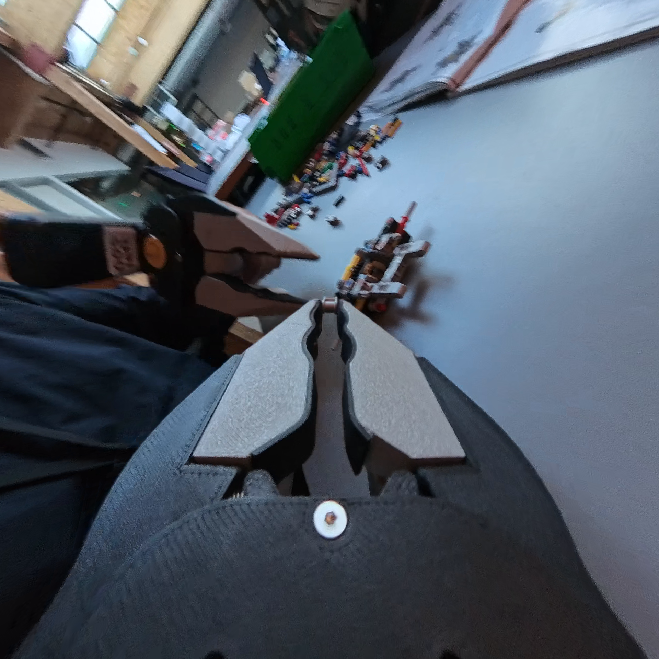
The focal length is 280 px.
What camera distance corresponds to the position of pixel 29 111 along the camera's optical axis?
3.68 metres

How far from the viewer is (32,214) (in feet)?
0.52

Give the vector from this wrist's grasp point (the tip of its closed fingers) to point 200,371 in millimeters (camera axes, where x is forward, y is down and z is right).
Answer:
(210, 70, -168)

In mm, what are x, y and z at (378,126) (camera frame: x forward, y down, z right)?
(386, -284, 68)

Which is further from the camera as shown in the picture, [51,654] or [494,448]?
[494,448]

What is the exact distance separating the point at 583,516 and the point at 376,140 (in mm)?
420

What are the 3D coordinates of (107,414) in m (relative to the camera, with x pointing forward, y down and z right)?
(0.273, 0.083, -0.219)

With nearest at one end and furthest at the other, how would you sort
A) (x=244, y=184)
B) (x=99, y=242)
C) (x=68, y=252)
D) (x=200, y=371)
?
(x=68, y=252) < (x=99, y=242) < (x=200, y=371) < (x=244, y=184)

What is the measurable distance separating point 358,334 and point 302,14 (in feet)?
2.80

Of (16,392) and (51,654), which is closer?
(51,654)

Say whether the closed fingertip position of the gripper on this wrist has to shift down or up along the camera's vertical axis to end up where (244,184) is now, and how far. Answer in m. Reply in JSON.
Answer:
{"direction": "up", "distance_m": 0.465}

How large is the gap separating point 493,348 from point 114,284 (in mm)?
978

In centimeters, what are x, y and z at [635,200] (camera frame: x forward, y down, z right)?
(12.8, -5.9, 14.1)

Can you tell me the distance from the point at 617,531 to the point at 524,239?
135 millimetres

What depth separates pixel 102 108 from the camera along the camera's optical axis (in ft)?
12.85

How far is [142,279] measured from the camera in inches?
37.52

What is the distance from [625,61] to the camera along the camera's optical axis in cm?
16.7

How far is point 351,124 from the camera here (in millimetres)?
479

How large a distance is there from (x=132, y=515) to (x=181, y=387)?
1.023 ft

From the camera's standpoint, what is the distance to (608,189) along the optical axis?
0.14 metres

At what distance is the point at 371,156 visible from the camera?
36.4 cm

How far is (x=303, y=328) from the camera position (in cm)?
11.0

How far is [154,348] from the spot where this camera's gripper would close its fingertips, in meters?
0.31

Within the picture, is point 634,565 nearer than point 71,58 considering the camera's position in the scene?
Yes

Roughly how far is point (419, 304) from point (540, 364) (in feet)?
0.26

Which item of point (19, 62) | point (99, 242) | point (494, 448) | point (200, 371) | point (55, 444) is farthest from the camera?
point (19, 62)

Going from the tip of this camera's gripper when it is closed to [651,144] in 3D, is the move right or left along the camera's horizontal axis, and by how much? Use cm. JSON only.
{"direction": "right", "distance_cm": 15.7}
